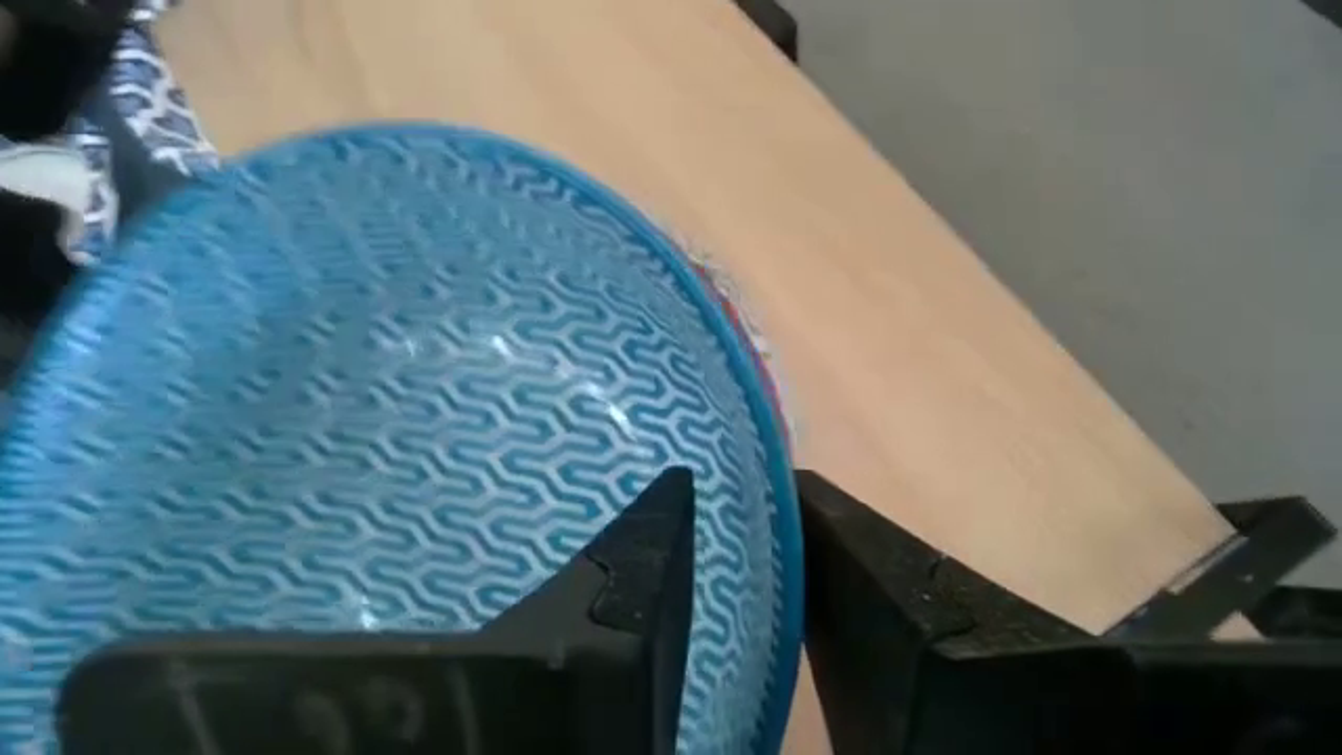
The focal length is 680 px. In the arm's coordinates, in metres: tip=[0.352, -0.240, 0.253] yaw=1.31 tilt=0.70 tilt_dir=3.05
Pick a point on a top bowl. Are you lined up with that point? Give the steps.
Top bowl: pixel (399, 420)
Going straight down, the gripper lands at: (756, 549)
Offset right in the picture ≈ -0.074 m
Offset up in the picture ≈ 0.022 m
Picture right, in the arm's axes = (cos(yaw), sin(yaw)) = (cos(1.31), sin(1.31)) = (0.258, 0.966)
Picture up, in the arm's axes = (-sin(yaw), cos(yaw)) = (-0.966, 0.258)
Move = offset right × picture right + offset up × picture up = -0.074 × (0.258, 0.966) + 0.022 × (-0.966, 0.258) = (-0.040, -0.066) m
New position = tip + move = (0.352, -0.240) + (-0.040, -0.066) = (0.312, -0.306) m
Length of the move = √((-0.040)² + (-0.066)²) = 0.077 m
Lined up (within 0.02 m)? 0.077 ≥ 0.02, so no
